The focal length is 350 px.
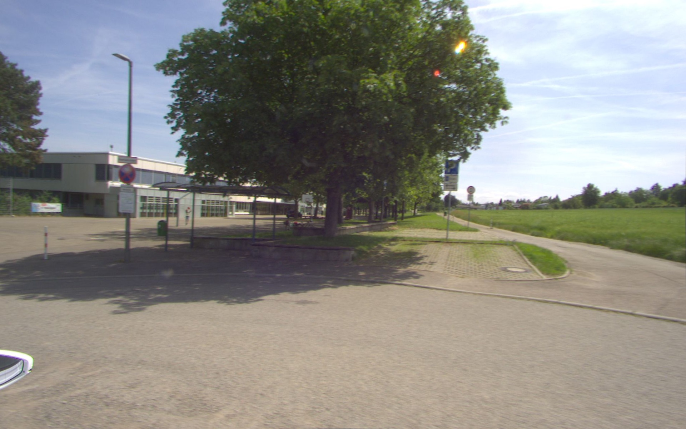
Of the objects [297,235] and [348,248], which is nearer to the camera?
[348,248]

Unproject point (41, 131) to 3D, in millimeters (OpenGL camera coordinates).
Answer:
(-32822, 9430, -38176)

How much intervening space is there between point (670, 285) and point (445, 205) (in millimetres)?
37574

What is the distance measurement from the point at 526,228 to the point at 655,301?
2346cm

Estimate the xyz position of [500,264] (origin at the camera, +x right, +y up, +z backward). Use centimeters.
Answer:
(469, -125, -1051)

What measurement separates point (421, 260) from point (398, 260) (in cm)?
73

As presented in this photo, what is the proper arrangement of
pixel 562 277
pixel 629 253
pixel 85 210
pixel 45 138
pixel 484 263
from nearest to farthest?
pixel 562 277 → pixel 484 263 → pixel 629 253 → pixel 45 138 → pixel 85 210

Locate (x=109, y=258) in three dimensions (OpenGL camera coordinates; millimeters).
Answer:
(-7649, -1187, -11482)

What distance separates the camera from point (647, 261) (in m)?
11.4

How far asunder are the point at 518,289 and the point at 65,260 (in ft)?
42.6

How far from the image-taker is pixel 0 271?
9.29 meters

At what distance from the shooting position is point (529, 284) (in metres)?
7.97

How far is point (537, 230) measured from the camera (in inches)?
1039

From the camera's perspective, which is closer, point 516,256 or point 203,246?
point 516,256

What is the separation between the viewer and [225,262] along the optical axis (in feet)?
36.1

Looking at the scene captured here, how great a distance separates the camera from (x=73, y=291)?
7356 millimetres

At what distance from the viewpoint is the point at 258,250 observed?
11.8m

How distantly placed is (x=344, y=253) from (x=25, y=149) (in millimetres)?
44955

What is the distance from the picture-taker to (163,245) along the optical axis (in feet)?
52.5

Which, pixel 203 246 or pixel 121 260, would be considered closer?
pixel 121 260

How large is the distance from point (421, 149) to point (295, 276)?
6351 mm

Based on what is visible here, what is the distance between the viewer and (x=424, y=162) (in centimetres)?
1469

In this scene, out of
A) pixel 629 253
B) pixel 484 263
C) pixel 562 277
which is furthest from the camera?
pixel 629 253
